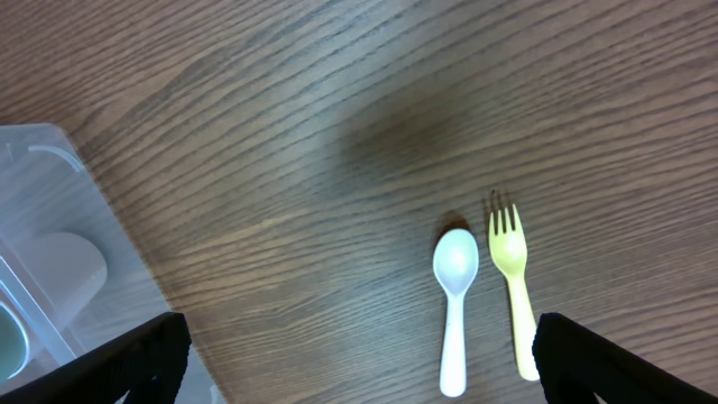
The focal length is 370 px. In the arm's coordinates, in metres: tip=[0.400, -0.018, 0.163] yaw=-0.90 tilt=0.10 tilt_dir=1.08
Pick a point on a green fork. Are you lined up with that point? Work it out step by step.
Green fork: pixel (507, 241)
Where the gripper would land: (366, 169)
Offset right in the image ≈ 0.100 m
Offset up in the image ≈ -0.049 m
Image right, in the arm's axes = (cos(yaw), sin(yaw)) = (cos(-0.90), sin(-0.90)) = (0.622, -0.783)
Image up, in the arm's axes = (-sin(yaw), cos(yaw)) = (0.783, 0.622)
Move = offset right * image right + offset up * image up = 0.100 * (0.622, -0.783) + (-0.049) * (0.783, 0.622) = (0.024, -0.109) m
Target = tip + move = (0.400, -0.018) + (0.024, -0.109) = (0.424, -0.127) m
Distance to move = sqrt(0.024^2 + (-0.109)^2) = 0.112 m
Lined up (within 0.02 m)? 0.112 >= 0.02, so no
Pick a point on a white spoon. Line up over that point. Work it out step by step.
White spoon: pixel (457, 250)
Where the gripper would land: (366, 169)
Offset right in the image ≈ 0.065 m
Offset up in the image ≈ -0.055 m
Image right, in the arm's axes = (cos(yaw), sin(yaw)) = (cos(-0.90), sin(-0.90)) = (0.622, -0.783)
Image up, in the arm's axes = (-sin(yaw), cos(yaw)) = (0.783, 0.622)
Move = offset right * image right + offset up * image up = 0.065 * (0.622, -0.783) + (-0.055) * (0.783, 0.622) = (-0.003, -0.085) m
Target = tip + move = (0.400, -0.018) + (-0.003, -0.085) = (0.397, -0.103) m
Distance to move = sqrt((-0.003)^2 + (-0.085)^2) = 0.085 m
Already lined up (within 0.02 m)? 0.085 >= 0.02, so no
